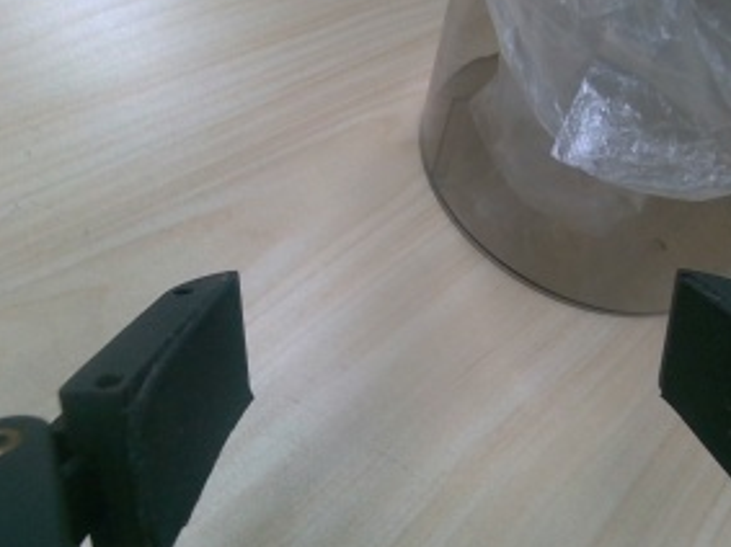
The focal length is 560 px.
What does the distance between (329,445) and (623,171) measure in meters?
0.103

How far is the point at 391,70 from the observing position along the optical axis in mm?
241

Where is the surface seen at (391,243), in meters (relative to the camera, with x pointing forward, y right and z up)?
(0.194, 0.009, 0.010)

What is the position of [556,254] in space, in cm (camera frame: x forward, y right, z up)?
(17.5, 6.1, 0.6)

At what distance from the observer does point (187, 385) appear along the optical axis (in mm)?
77

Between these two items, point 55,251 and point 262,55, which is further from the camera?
point 262,55

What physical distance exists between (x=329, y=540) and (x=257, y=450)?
0.098ft

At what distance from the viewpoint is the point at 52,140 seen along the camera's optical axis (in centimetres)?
19.4

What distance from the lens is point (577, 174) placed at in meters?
0.148

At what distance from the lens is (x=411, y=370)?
171 mm

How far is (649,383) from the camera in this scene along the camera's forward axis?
0.593 feet

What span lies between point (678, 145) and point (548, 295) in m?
0.093

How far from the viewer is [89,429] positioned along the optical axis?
2.56 inches

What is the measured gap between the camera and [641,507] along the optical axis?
0.159 m

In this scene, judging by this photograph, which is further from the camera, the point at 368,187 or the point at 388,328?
the point at 368,187

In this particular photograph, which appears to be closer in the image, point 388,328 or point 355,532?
point 355,532

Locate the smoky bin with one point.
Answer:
(574, 236)

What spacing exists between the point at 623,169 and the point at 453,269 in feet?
0.289
